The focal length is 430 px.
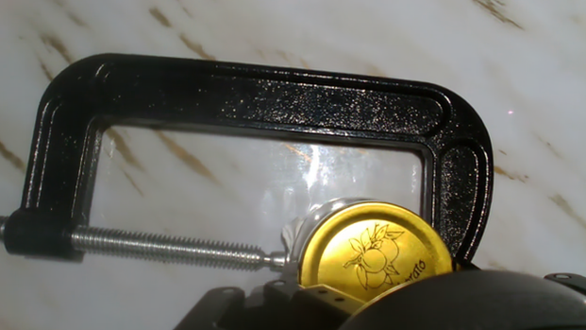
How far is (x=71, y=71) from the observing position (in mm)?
286

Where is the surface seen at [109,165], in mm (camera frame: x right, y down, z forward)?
(-123, 1, 291)

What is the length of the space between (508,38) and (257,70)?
180mm

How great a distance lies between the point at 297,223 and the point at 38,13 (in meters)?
0.23

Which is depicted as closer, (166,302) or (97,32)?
(166,302)

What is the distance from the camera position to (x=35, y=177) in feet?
0.90

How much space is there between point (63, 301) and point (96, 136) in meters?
0.11

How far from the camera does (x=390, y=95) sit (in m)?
0.28

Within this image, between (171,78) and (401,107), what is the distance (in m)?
0.15

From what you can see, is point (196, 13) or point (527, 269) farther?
point (196, 13)

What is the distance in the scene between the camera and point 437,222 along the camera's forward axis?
0.27 meters

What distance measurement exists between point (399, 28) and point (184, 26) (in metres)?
0.15

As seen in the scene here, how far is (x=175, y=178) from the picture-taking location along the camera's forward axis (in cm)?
28.9

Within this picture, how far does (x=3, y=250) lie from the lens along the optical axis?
0.28 m

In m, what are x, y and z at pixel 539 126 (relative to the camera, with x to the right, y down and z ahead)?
(0.171, -0.027, 0.295)

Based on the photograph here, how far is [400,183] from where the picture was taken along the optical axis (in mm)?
290

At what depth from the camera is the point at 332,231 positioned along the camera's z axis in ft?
0.63

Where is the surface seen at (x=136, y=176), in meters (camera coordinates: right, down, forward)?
(-0.105, 0.008, 0.290)

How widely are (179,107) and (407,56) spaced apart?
16.1 cm

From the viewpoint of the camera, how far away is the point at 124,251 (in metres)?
0.27

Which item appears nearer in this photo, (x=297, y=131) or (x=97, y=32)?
(x=297, y=131)
